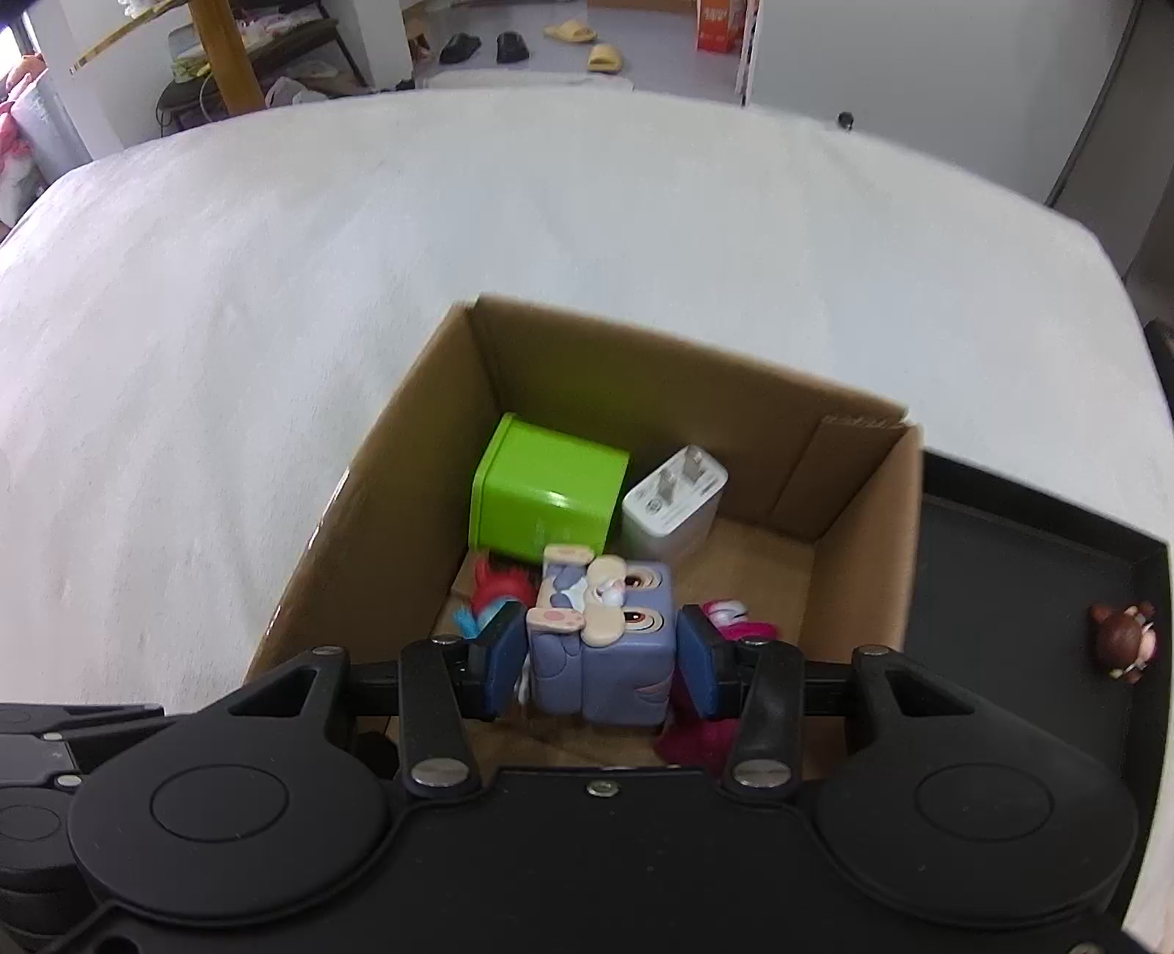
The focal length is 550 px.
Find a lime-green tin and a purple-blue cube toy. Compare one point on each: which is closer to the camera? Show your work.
Lime-green tin: pixel (547, 492), depth ≈ 18.6 cm
Purple-blue cube toy: pixel (602, 661), depth ≈ 12.4 cm
Comparison: 12.4 < 18.6
Closer: purple-blue cube toy
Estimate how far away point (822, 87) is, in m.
1.05
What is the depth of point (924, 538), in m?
0.24
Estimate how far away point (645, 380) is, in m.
0.18
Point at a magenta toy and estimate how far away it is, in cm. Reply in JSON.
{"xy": [716, 734], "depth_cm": 15.1}
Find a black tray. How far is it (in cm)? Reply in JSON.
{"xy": [1028, 558], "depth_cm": 22.6}
